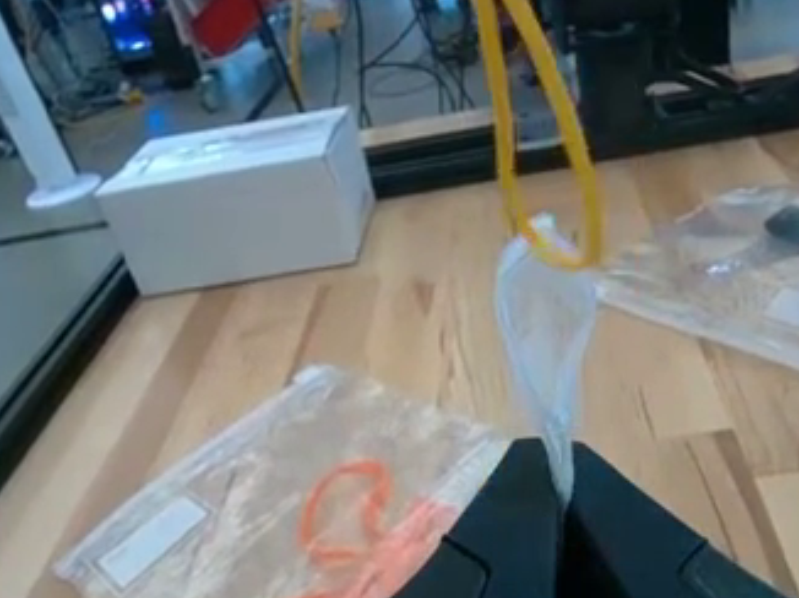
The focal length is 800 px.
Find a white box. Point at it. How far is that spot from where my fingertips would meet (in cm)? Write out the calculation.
Where the fingertips would meet: pixel (558, 482), depth ≈ 11.0 cm
White box: pixel (236, 202), depth ≈ 51.1 cm
Ahead = object depth - fingertip depth = 51.1 - 11.0 = 40.1 cm
Right of the fingertips ≈ -17.0 cm
Down from the fingertips ≈ -11.0 cm
Straight-line distance = √(ahead² + right² + down²) = √(40.1² + (-17.0)² + (-11.0)²) = 44.9 cm
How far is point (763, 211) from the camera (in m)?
0.481
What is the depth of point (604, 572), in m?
0.073
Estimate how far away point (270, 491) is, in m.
0.362
